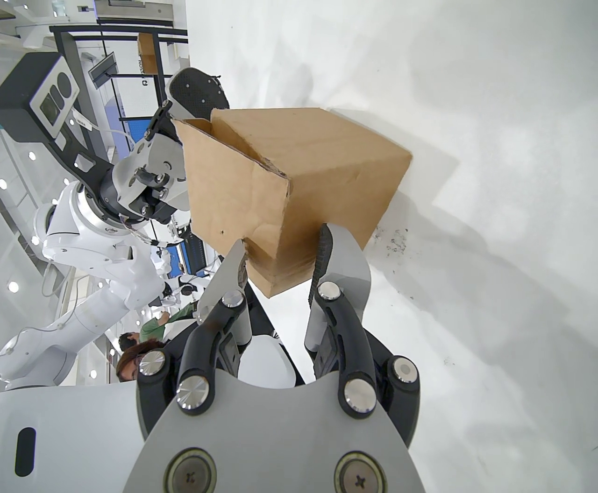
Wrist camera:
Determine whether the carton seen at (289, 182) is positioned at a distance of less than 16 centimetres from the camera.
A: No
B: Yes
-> B
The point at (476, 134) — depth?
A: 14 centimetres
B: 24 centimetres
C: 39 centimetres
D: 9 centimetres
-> D
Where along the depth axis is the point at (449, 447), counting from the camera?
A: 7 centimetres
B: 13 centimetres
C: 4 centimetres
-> B
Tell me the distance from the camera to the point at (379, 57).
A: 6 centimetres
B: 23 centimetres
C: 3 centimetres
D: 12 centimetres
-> D
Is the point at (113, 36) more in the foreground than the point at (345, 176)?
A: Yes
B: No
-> B
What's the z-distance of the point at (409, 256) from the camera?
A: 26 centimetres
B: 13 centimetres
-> B
